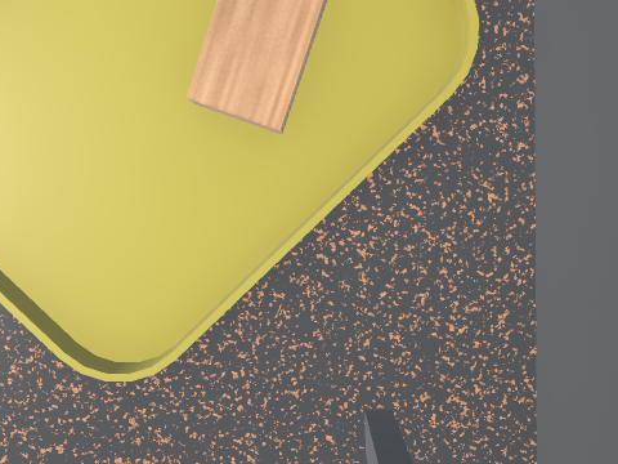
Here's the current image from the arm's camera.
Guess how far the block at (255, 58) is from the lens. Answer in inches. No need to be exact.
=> 6in
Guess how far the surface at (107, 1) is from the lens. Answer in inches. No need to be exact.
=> 7in
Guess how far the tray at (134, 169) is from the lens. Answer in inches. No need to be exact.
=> 7in
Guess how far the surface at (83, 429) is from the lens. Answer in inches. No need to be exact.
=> 8in
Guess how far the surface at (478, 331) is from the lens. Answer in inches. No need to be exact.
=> 8in
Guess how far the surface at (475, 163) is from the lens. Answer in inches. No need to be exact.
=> 8in
